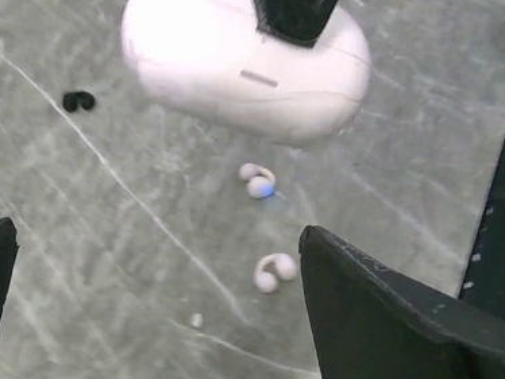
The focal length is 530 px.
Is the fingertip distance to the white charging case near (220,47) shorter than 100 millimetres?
Yes
